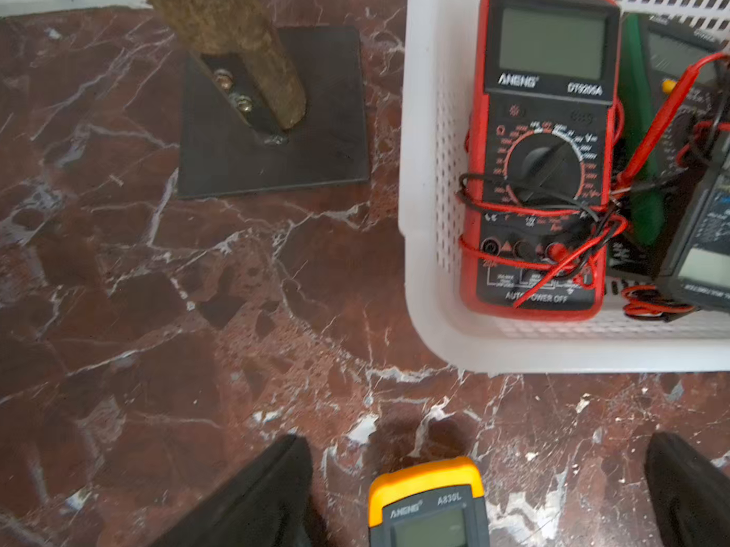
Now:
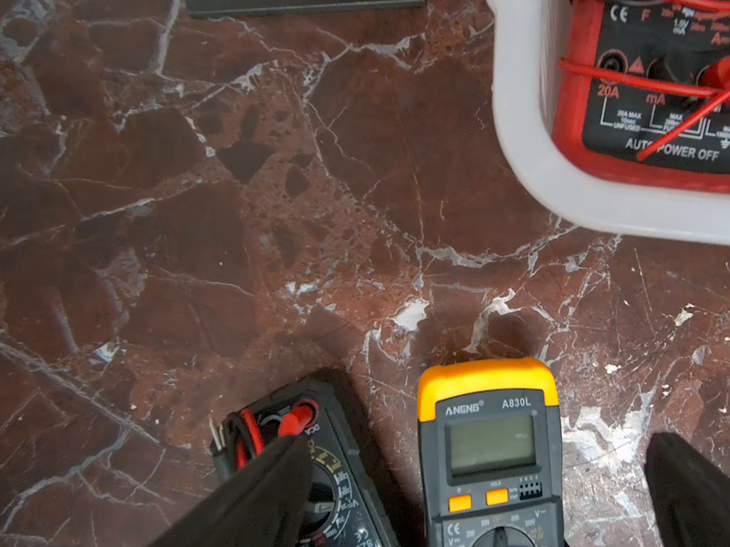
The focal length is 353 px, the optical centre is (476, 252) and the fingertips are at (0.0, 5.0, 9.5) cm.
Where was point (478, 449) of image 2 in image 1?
[419, 546]
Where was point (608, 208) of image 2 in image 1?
[491, 360]
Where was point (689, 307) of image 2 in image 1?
[586, 396]
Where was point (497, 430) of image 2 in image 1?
[435, 526]
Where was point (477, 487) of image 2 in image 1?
out of view
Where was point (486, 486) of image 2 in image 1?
out of view
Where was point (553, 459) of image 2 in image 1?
[482, 545]
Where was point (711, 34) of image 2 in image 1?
[550, 225]
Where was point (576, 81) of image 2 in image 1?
[469, 257]
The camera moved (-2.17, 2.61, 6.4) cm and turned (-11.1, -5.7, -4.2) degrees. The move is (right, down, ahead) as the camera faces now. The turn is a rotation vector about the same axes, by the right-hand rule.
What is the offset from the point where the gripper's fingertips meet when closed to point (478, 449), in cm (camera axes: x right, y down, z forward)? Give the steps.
Match in image 1: (419, 546)
Lens distortion: small
With the camera's turn undone = (419, 546) rotated by (11.1, 5.7, 4.2) degrees = (443, 440)
Shift in x = 443 - 478 = -35 px
Pixels from centre = 443 - 476 = -33 px
Depth = (focal length * move right - pixels from centre * move ahead) / shift = (353 * (-2.17) - (-33) * 6.4) / (-35) = (-766.01 - (-211.2)) / (-35) = -554.81 / (-35) = 15.9 cm
Right of the camera ~ 0.1 cm
Down from the camera ~ 8.3 cm
From the fingertips = (right, down, depth) - fingertips = (0.1, 8.3, 15.9) - (0.0, 5.0, 9.5) = (0.1, 3.3, 6.4) cm
Would closing now pinch that exact spot? no
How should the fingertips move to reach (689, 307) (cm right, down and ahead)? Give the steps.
Match in image 1: (586, 396)
Lens distortion: small
With the camera's turn undone = (586, 396) rotated by (11.1, 5.7, 4.2) degrees = (610, 333)
Shift in x = 610 - 689 = -79 px
Pixels from centre = 610 - 476 = 134 px
Depth = (focal length * move right - pixels from centre * move ahead) / shift = (353 * (-2.17) - 134 * 6.4) / (-79) = (-766.01 - 857.6) / (-79) = -1623.61 / (-79) = 20.6 cm
Right of the camera ~ 12.5 cm
Down from the camera ~ 3.0 cm
From the fingertips = (right, down, depth) - fingertips = (12.5, 3.0, 20.6) - (0.0, 5.0, 9.5) = (12.5, -2.0, 11.1) cm
Would closing now pinch that exact spot? no
